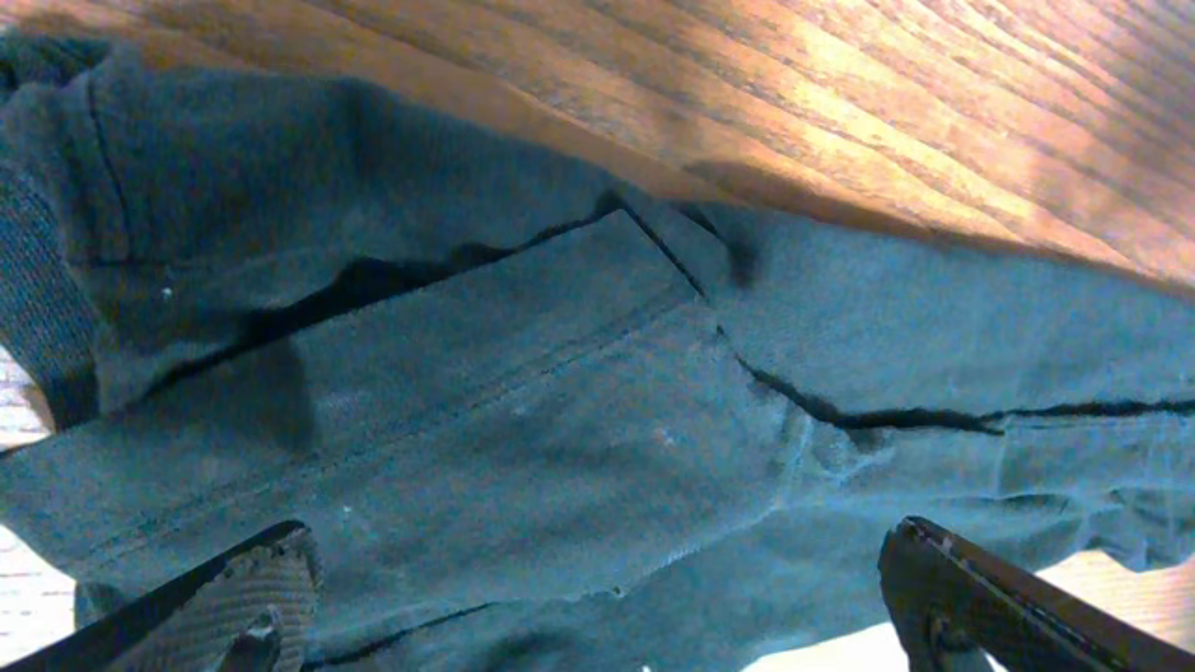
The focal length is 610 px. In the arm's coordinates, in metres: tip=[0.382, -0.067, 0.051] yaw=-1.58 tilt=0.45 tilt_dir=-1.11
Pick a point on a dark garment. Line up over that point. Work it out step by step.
Dark garment: pixel (600, 402)
Where the gripper would land: (523, 447)
Gap right in the picture: about 0.018 m
Gap up in the picture: about 0.008 m
Picture right, in the arm's axes = (cos(yaw), sin(yaw)) = (cos(-1.58), sin(-1.58)) = (-0.009, -1.000)
Picture up, in the arm's axes = (-sin(yaw), cos(yaw)) = (1.000, -0.009)
Move = gap right * picture right + gap up * picture up = 0.018 * (-0.009, -1.000) + 0.008 * (1.000, -0.009) = (0.008, -0.018) m
Goal = tip + move = (0.382, -0.067) + (0.008, -0.018) = (0.390, -0.085) m
Length of the move = sqrt(0.008^2 + (-0.018)^2) = 0.01970 m
Lined up before the move (within 0.02 m)? 0.01970 < 0.02, so yes
